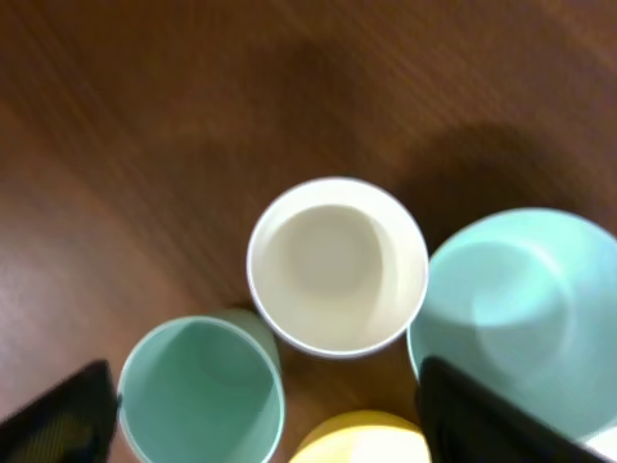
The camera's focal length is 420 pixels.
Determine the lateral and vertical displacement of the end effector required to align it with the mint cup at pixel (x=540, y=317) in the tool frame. It's 16.3 centimeters right and 8.3 centimeters down.
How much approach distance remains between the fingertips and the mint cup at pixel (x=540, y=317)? About 13.2 centimeters.
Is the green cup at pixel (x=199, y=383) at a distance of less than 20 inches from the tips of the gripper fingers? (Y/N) Y
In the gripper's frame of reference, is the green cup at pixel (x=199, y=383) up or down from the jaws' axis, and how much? It's 12.6 centimeters down in the gripper's frame.
